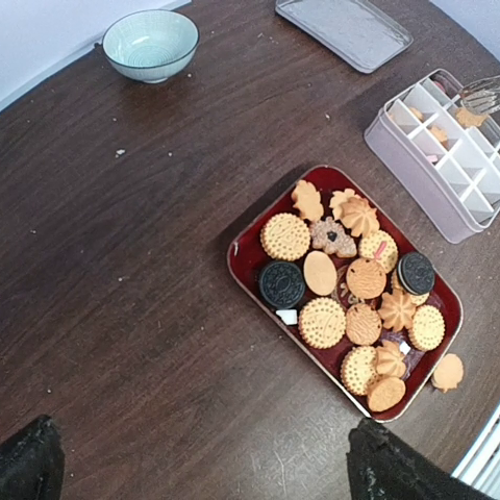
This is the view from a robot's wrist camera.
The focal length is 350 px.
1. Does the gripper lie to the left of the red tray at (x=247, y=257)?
Yes.
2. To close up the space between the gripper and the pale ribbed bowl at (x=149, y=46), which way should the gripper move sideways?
left
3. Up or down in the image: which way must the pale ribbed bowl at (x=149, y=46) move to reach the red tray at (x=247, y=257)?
down
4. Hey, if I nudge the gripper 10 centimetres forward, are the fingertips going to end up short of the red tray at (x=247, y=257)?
Yes.
